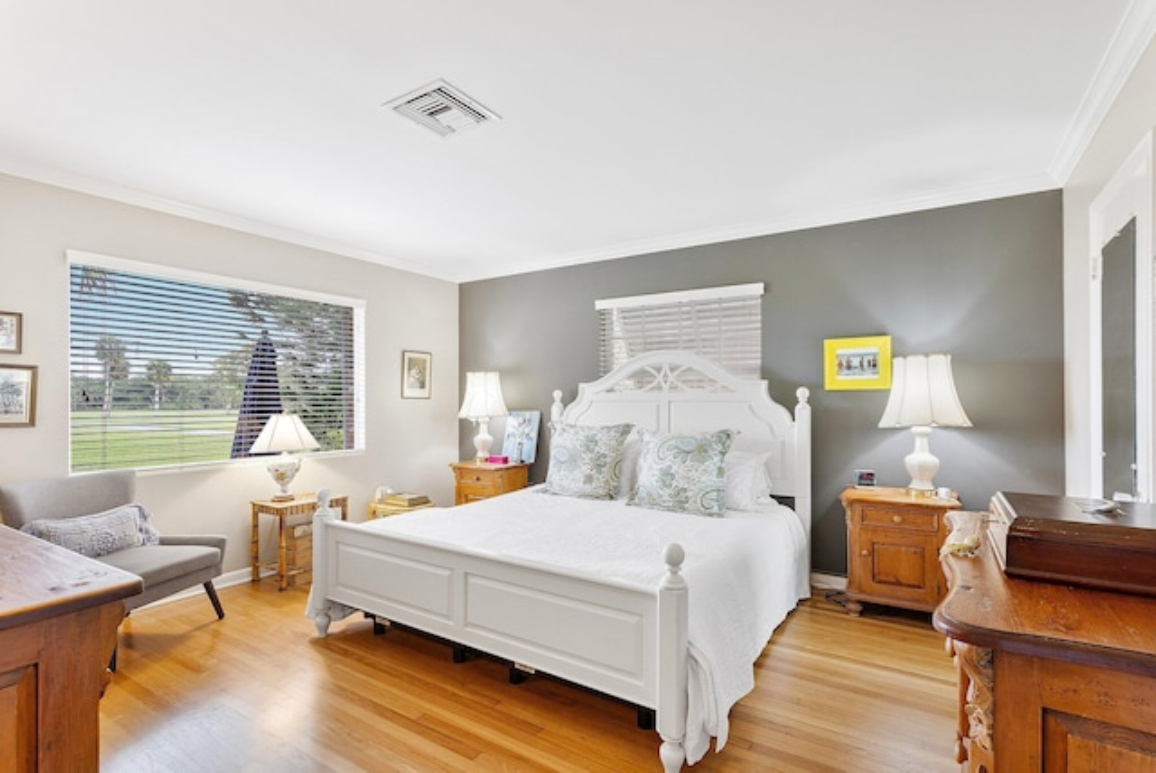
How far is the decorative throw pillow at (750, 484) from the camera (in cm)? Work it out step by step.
Endpoints: (746, 451), (746, 510)
Actual span ≈ 35.4 cm
Span in pixels = 510 - 451 = 59 px
Focal length ≈ 570 px
Distance from the camera = focal length * actual span / span in pixels = 570 * 35.4 / 59 = 342.0 cm
